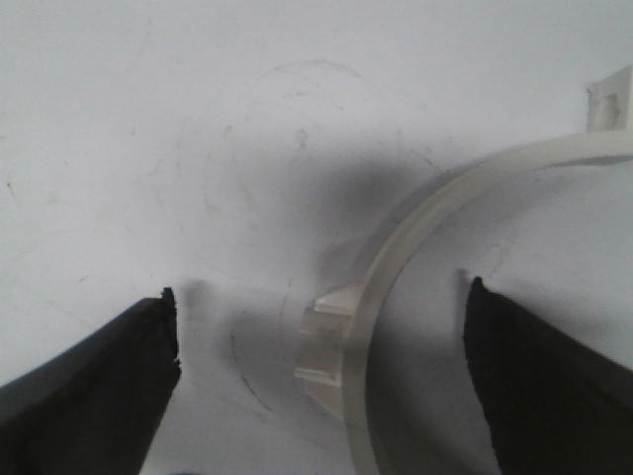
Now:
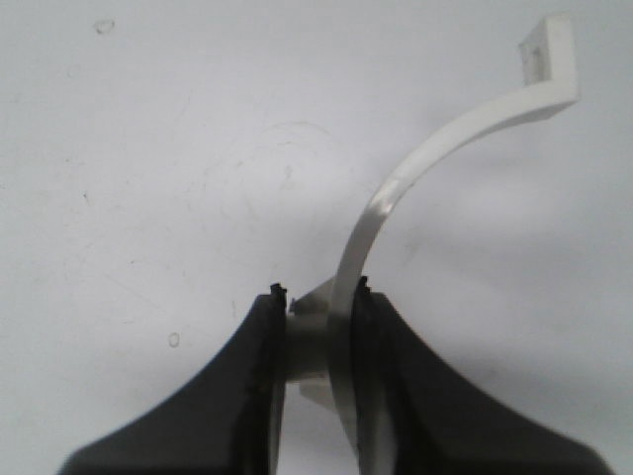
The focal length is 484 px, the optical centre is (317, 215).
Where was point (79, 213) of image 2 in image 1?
[3, 211]
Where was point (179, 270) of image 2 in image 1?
[149, 290]
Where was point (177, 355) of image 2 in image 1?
hidden
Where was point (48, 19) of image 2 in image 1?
out of view
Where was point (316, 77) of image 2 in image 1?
out of view
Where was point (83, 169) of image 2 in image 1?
[4, 147]
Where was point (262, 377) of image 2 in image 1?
on the gripper
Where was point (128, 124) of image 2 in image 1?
[61, 76]
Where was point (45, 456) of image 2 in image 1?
out of view
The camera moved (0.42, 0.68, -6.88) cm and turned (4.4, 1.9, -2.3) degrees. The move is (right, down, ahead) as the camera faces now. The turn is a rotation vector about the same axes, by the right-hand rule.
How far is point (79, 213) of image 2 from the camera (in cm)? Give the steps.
Match in image 1: (3, 211)
Lens distortion: small
With the camera's turn undone = (3, 211) rotated by (-4.4, -1.9, 2.3) degrees = (-21, 235)
Shift in x = -21 - 79 = -100 px
Pixels from centre = -21 - 317 = -338 px
Depth = (focal length · move right - pixels from centre · move ahead) / shift = (484 · 0.42 - (-338) · (-6.88)) / (-100) = (203.28 - 2325.44) / (-100) = -2122.16 / (-100) = 21.2 cm
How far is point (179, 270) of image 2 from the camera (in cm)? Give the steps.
Match in image 1: (149, 290)
Lens distortion: small
With the camera's turn undone = (149, 290) rotated by (-4.4, -1.9, 2.3) degrees = (124, 322)
Shift in x = 124 - 179 = -55 px
Pixels from centre = 124 - 317 = -193 px
Depth = (focal length · move right - pixels from centre · move ahead) / shift = (484 · 0.42 - (-193) · (-6.88)) / (-55) = (203.28 - 1327.84) / (-55) = -1124.56 / (-55) = 20.4 cm
